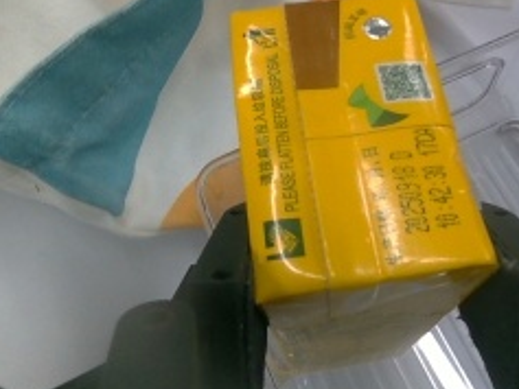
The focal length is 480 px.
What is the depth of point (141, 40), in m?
0.17
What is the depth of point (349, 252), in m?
0.08
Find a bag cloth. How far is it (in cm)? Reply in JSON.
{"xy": [47, 75], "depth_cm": 15.2}
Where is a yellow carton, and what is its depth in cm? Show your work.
Location: (371, 248)
Edges: (246, 195), (460, 163)
Apparent span = sqrt((460 - 246)^2 + (195 - 163)^2) = 216 px
Real span ≈ 3.8 cm
Depth = focal length * real span / apparent span = 480 * 3.8 / 216 = 8.4 cm
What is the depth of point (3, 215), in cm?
23.2
